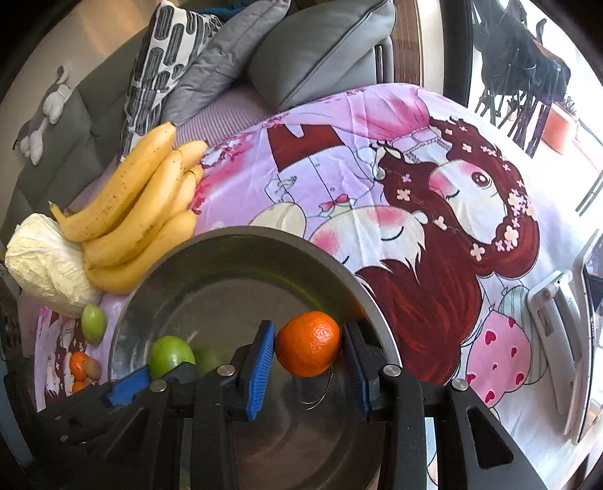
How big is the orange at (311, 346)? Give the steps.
Actual size ≈ 3.1 cm
Endpoints: (287, 322), (330, 365)
Size in pixels = √((330 - 287)² + (365 - 322)²) = 61 px
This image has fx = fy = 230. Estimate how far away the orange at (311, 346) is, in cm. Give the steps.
Depth = focal length · actual size / size in pixels = 230 · 3.1 / 61 = 11.7 cm
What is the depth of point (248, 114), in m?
0.34
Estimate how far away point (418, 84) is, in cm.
38.7
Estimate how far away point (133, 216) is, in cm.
18.1
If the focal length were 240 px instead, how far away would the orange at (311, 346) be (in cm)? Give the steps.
Depth = focal length · actual size / size in pixels = 240 · 3.1 / 61 = 12.2 cm
